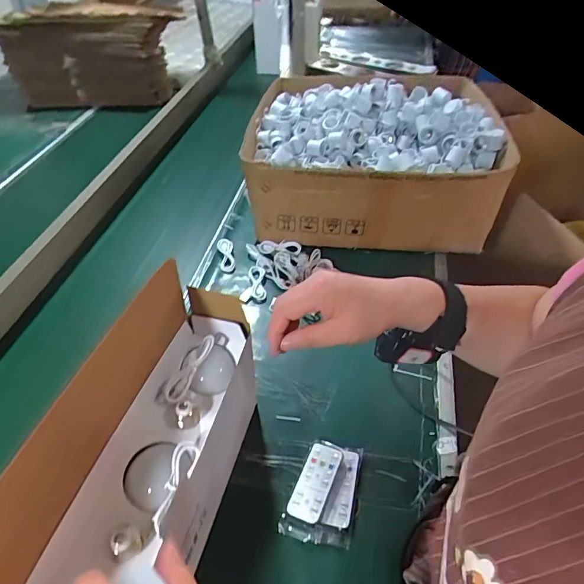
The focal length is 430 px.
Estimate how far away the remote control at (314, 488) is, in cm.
48.5
